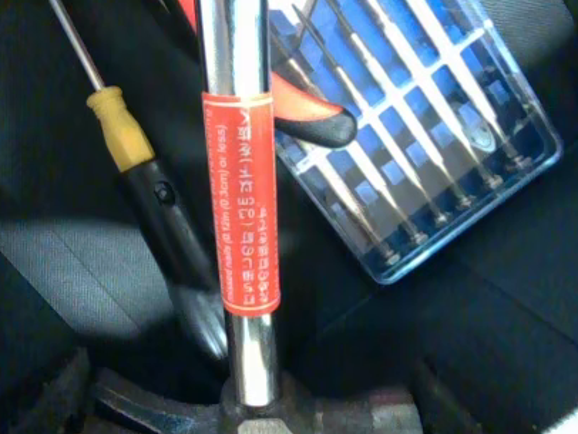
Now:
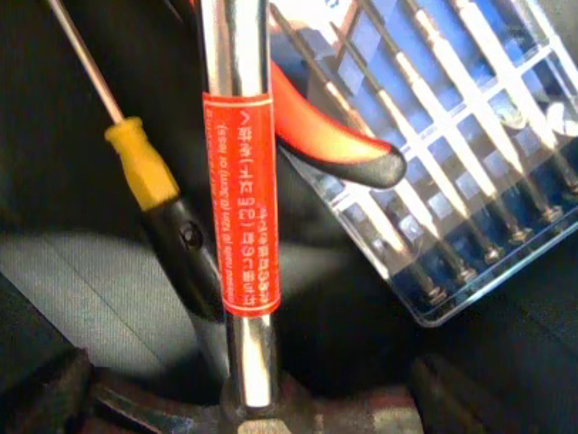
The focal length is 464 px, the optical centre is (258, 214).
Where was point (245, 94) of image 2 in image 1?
moved
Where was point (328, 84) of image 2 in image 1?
[290, 60]
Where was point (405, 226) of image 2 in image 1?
[360, 191]
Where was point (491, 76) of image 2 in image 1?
[436, 55]
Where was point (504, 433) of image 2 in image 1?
on the gripper
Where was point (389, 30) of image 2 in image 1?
[344, 13]
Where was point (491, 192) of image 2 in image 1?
[439, 161]
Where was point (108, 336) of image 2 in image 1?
[85, 297]
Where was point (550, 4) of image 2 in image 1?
out of view
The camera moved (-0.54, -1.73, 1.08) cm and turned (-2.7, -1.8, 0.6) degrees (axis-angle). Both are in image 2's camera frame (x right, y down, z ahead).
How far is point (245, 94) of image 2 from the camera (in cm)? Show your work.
Match in image 1: it moved, so can't triangulate
Depth by eye ≈ 6.8 cm
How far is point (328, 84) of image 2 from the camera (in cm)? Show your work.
Match in image 1: (290, 60)
Lens distortion: small
With the camera's turn undone = (290, 60) rotated by (2.7, 1.8, -0.6) degrees = (304, 34)
Parallax in y = 34 - 84 = -50 px
Pixels from centre = 34 - 214 = -180 px
Depth = (focal length × move down - pixels from centre × move ahead) / parallax = (464 × (-1.73) - (-180) × 1.08) / (-50) = (-802.72 - (-194.4)) / (-50) = -608.32 / (-50) = 12.2 cm
